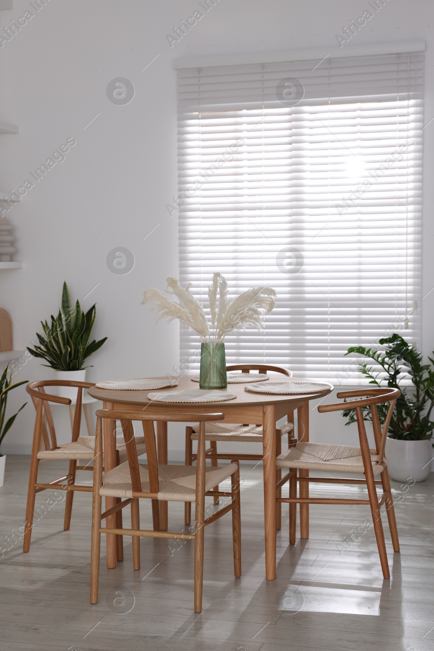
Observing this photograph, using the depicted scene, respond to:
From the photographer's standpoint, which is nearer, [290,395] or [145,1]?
[290,395]

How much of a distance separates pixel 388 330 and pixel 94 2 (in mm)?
3202

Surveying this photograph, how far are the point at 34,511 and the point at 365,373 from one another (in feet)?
7.65

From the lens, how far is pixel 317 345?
16.7 feet

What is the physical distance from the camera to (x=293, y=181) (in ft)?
16.7

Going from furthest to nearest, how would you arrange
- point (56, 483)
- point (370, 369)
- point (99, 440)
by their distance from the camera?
point (370, 369) > point (56, 483) > point (99, 440)

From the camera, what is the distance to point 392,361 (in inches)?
189

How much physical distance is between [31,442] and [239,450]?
1.69m

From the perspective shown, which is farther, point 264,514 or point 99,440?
point 264,514

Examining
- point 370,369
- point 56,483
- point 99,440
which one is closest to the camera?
point 99,440

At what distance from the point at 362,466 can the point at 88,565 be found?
131 centimetres

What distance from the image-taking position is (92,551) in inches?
109

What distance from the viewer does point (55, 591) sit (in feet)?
9.54

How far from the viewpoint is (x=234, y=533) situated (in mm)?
3018

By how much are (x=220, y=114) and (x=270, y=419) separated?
9.56ft

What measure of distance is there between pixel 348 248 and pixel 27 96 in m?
2.69

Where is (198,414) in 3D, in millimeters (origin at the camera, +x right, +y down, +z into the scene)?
(-68, 330, 2626)

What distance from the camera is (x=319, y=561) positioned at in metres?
3.22

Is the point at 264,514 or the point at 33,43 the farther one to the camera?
the point at 33,43

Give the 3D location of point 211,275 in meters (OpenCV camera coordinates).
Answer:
(-0.04, -0.37, 5.23)

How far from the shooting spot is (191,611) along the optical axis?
2.70 metres

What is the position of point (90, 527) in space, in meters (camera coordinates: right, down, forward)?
(-0.67, 1.07, 3.75)

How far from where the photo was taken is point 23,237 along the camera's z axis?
5514 mm
